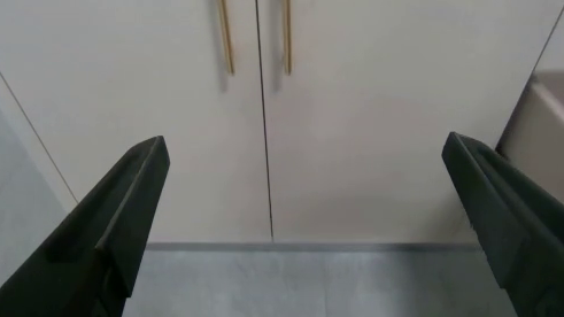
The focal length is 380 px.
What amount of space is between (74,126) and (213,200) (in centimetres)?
28.8

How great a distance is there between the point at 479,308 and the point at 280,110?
2.196 feet

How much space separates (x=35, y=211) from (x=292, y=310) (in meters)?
0.58

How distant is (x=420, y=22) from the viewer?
507 millimetres

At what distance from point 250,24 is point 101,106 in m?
0.29

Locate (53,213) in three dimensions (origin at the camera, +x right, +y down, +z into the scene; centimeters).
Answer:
(-46.3, 11.1, 74.2)

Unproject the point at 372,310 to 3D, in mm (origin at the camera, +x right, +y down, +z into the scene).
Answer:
(210, 351, 847)

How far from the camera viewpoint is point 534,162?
0.58 meters

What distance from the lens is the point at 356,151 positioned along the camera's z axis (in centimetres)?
66.7

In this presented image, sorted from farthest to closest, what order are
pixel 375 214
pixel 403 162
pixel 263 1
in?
pixel 375 214
pixel 403 162
pixel 263 1

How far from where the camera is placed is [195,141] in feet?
2.15

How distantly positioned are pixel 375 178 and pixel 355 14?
0.33 metres

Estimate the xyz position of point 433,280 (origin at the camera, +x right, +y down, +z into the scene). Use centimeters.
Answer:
(37.1, 29.9, 89.7)

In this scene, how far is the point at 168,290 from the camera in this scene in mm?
895

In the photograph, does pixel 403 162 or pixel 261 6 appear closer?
pixel 261 6

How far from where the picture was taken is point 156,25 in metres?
0.51

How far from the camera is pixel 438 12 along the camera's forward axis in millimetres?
497

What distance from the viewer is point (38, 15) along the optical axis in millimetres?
507

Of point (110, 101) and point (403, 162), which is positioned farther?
point (403, 162)

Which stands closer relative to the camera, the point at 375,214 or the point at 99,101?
the point at 99,101

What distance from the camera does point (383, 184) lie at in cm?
72.4

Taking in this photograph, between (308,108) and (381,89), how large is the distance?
0.12 meters

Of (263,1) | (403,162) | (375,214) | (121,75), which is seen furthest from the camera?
(375,214)
